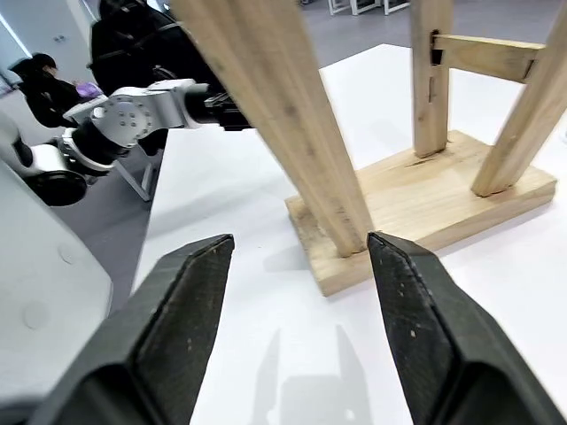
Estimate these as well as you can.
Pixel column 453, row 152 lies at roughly 304 millimeters from the camera.
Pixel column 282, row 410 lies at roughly 196 millimeters from the camera.
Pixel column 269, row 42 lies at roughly 112 millimeters from the camera.
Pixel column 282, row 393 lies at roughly 204 millimeters from the camera.
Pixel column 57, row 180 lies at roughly 339 millimeters from the camera.
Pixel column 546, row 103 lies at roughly 166 millimeters from the camera.
